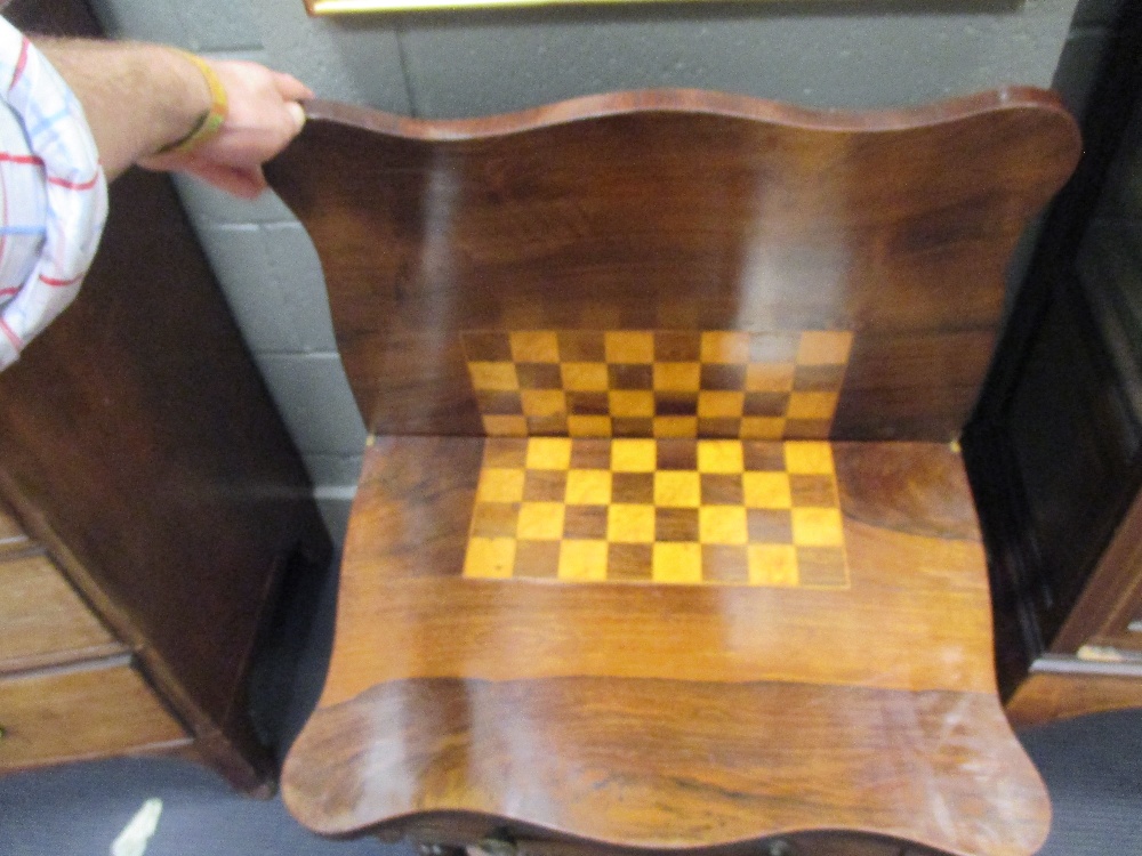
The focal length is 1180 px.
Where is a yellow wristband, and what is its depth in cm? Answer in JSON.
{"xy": [210, 115], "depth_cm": 90.1}
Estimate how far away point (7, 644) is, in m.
1.119
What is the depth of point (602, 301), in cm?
104.6
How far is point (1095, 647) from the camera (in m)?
1.203
